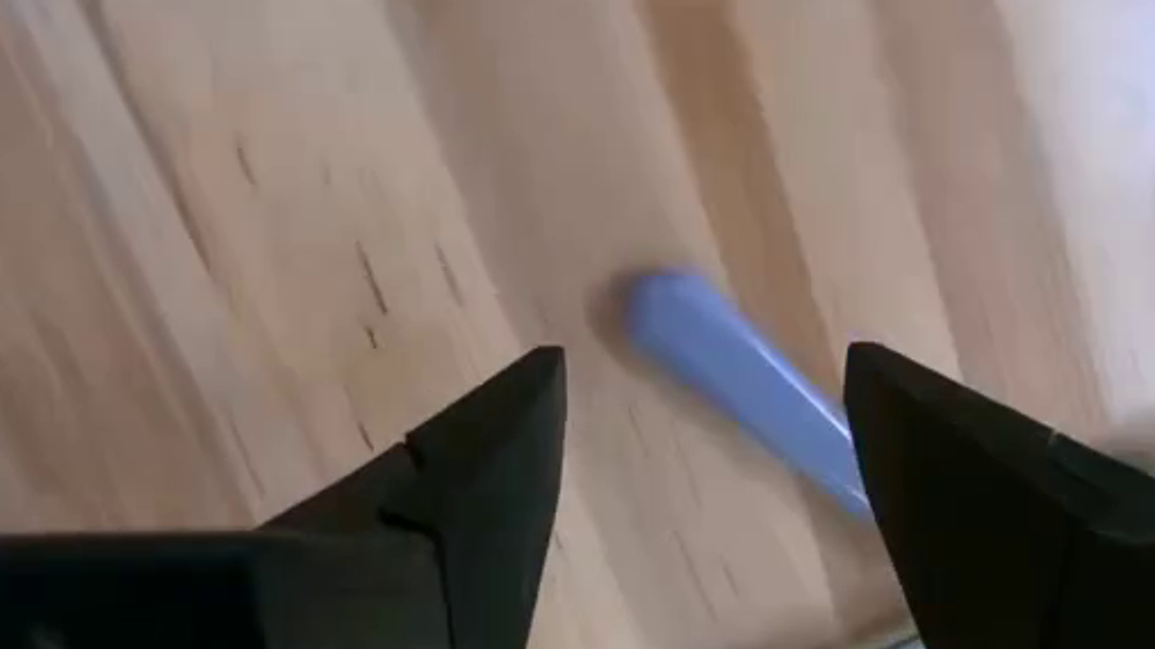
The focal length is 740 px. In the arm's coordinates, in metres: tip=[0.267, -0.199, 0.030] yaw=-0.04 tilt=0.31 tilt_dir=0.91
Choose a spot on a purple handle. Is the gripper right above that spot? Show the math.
Purple handle: pixel (741, 392)
Spot straight below the gripper: (654, 318)
Gap right in the picture ≈ 0.021 m
Gap up in the picture ≈ -0.017 m
Picture right, in the arm's axes = (cos(yaw), sin(yaw)) = (cos(-0.04), sin(-0.04)) = (0.999, -0.040)
Picture up, in the arm's axes = (-sin(yaw), cos(yaw)) = (0.040, 0.999)
Move = gap right · picture right + gap up · picture up = 0.021 · (0.999, -0.040) + (-0.017) · (0.040, 0.999) = (0.020, -0.018) m
New position = tip + move = (0.267, -0.199) + (0.020, -0.018) = (0.287, -0.217) m
Distance to move = √(0.020² + (-0.018)²) = 0.027 m
Lined up (within 0.02 m)? 0.027 ≥ 0.02, so no
